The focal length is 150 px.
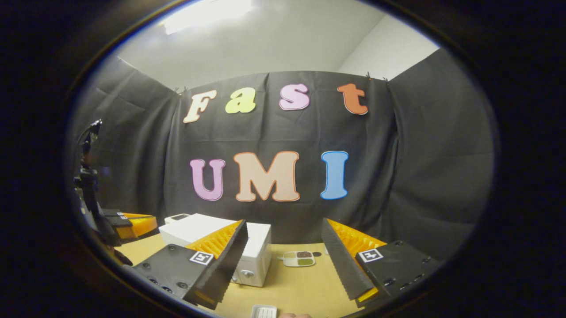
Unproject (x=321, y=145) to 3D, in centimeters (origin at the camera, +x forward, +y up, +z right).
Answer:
(78.8, 10.2, 22.0)

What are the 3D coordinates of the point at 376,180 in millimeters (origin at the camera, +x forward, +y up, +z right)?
(744, -134, 589)

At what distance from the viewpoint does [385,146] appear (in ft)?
2.379

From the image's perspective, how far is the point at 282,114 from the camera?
0.823 meters

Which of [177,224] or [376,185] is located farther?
[376,185]

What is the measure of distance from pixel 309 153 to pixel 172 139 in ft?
3.297

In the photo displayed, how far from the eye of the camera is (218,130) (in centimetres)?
83.2

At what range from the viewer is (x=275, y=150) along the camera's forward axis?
80.5 centimetres

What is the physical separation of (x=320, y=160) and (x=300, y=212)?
35.6cm

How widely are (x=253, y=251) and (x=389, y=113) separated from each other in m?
1.155

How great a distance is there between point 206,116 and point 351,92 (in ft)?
3.390

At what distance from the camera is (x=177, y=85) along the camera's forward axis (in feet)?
3.325

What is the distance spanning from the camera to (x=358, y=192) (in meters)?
0.745

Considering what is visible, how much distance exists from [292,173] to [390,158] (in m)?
0.658

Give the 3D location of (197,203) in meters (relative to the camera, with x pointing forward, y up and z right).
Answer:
(0.787, -0.323, -0.579)

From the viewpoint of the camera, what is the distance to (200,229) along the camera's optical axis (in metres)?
0.458

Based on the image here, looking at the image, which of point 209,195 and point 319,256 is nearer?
point 319,256

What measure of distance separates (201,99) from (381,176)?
1.421 m

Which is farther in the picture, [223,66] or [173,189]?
[223,66]

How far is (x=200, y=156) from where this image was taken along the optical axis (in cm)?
81.9

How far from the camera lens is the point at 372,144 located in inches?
29.59

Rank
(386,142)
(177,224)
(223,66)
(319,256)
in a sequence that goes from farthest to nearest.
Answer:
(223,66) > (386,142) > (319,256) > (177,224)

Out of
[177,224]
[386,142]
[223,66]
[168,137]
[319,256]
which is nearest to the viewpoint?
[177,224]
